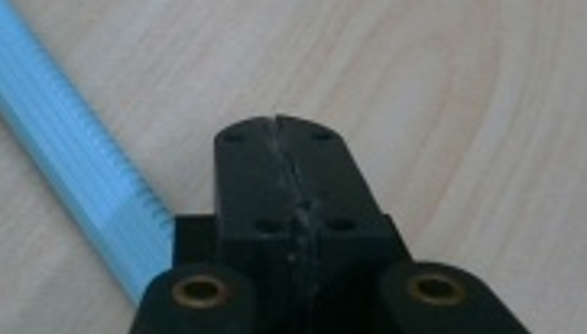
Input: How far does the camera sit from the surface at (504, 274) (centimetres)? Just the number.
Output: 12.0
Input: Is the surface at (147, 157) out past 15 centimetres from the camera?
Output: no
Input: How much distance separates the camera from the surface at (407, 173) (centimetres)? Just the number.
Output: 12.5
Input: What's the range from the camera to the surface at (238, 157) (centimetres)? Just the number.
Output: 9.1
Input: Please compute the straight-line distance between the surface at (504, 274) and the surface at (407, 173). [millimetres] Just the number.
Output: 22
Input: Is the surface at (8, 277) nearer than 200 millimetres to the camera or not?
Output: yes
